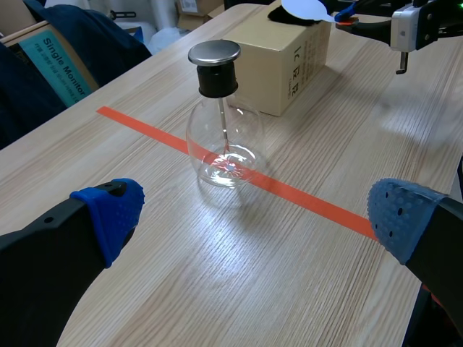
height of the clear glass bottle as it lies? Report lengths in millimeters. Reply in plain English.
It's 153 mm tall.
